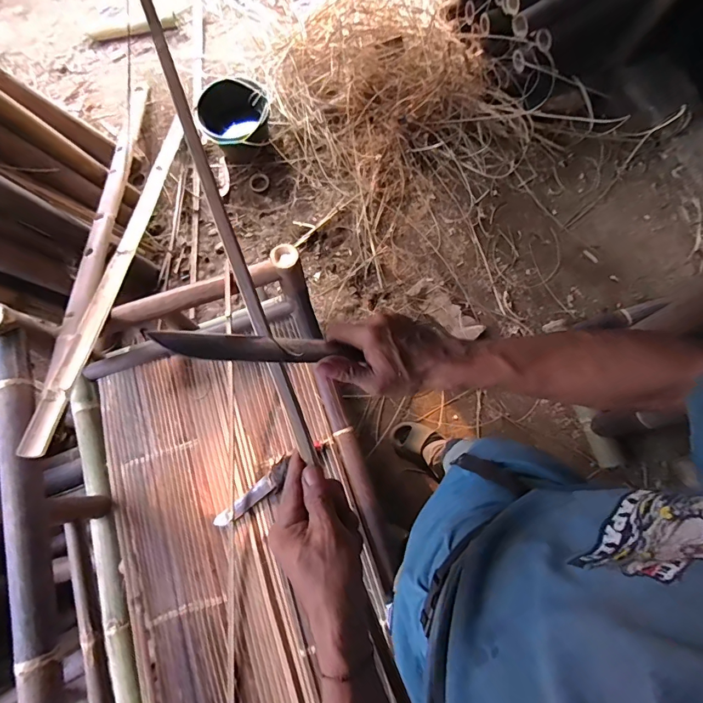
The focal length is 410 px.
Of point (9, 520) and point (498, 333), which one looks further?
point (498, 333)

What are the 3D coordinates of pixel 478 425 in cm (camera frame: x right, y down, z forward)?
(42.1, 24.5, 135.9)

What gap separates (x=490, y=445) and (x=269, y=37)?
1.82m

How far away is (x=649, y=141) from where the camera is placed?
151.1 centimetres

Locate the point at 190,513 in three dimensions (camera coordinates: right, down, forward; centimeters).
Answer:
(-39.3, 39.6, 100.6)

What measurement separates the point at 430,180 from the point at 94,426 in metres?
1.40

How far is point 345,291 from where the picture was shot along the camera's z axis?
150.7cm

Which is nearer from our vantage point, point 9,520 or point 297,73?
point 9,520

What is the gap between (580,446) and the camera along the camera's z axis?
1.31m

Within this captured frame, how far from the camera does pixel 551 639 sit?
0.26 metres

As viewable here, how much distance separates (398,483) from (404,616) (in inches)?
34.50

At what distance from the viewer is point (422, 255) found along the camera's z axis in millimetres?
1544

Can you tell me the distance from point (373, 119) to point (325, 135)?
0.20 meters

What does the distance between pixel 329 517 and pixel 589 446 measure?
1251 millimetres

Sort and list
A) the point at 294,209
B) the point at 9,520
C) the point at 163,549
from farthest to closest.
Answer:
1. the point at 294,209
2. the point at 163,549
3. the point at 9,520

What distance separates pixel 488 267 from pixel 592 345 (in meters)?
1.22

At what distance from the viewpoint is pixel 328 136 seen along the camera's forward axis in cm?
155.6

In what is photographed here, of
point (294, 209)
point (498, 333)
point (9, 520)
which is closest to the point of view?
point (9, 520)

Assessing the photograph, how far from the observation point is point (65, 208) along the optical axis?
4.064 feet

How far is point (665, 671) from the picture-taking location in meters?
0.19

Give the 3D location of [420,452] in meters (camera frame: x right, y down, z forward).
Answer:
(0.219, 0.320, 1.301)

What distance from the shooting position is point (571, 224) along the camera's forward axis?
1547 mm

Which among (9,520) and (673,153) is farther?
(673,153)
